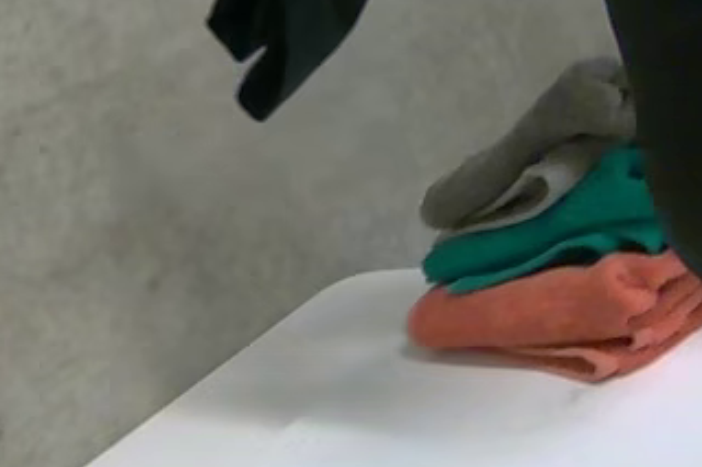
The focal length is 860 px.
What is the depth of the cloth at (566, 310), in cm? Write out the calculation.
Actual size: about 7.3 cm
Opposite edges: (559, 269), (579, 379)
Apparent size = sqrt((579 - 559)^2 + (379 - 269)^2) = 112 px
Distance from the camera = focal length * actual size / apparent size = 860 * 7.3 / 112 = 56.1 cm
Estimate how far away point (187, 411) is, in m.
0.769
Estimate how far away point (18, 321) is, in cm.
71.7
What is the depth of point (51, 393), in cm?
72.8
